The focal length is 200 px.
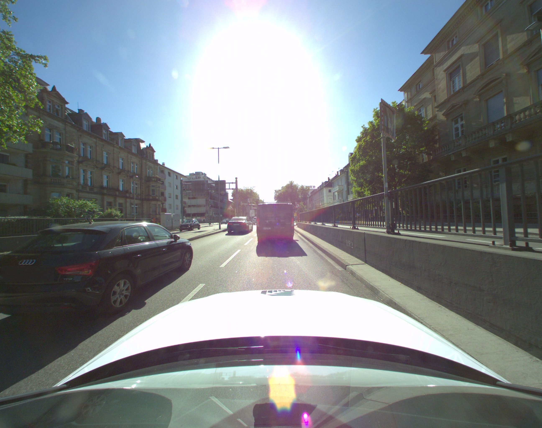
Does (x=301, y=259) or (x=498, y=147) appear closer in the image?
(x=301, y=259)

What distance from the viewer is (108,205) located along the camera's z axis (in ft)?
112

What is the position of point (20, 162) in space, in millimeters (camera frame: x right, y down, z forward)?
(-27425, -5380, 21903)

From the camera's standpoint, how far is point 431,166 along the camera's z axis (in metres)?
21.5

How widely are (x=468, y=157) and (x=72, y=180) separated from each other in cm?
4135

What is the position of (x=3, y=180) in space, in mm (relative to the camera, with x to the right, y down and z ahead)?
(-27386, -3180, 20455)

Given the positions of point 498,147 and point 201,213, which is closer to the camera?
point 498,147

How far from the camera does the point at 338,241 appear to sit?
783 centimetres

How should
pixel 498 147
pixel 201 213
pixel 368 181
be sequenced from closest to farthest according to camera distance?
1. pixel 498 147
2. pixel 368 181
3. pixel 201 213

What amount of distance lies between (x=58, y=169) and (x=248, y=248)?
34201 mm

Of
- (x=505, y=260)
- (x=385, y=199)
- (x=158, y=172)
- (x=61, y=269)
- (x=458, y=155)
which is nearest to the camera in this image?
(x=505, y=260)

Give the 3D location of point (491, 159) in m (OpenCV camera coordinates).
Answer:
(15.44, -3.73, 14.43)

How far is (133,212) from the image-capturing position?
129 ft

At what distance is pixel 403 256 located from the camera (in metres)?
3.80

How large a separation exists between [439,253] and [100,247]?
5.07 metres

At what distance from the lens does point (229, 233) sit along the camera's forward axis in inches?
699

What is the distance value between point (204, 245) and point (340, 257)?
7050 millimetres

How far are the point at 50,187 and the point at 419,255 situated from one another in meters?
35.1

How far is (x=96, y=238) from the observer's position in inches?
119

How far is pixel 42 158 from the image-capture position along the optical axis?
23.6 m

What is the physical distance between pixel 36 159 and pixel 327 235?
110ft

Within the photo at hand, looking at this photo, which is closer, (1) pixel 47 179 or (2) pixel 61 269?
(2) pixel 61 269

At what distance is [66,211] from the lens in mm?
23562
